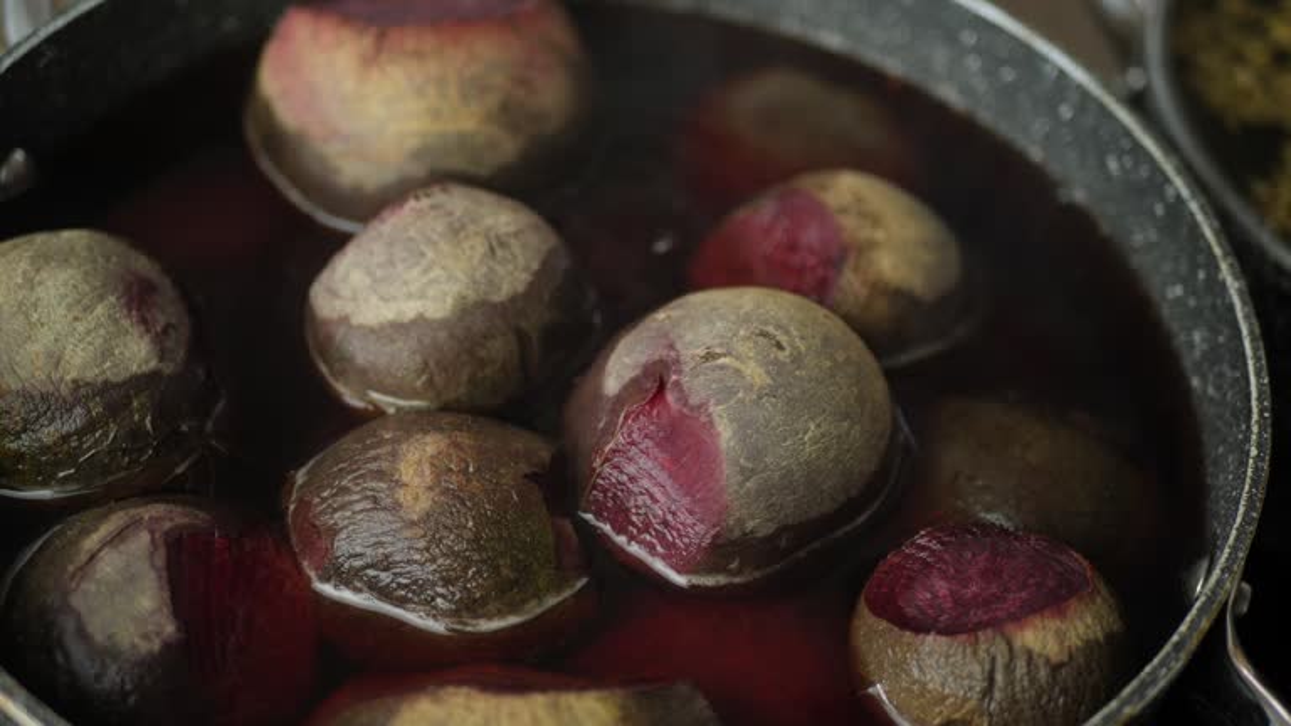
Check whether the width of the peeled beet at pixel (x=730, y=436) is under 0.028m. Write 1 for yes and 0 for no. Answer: 0
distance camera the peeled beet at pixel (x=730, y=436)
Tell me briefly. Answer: About 0.406m from the camera.
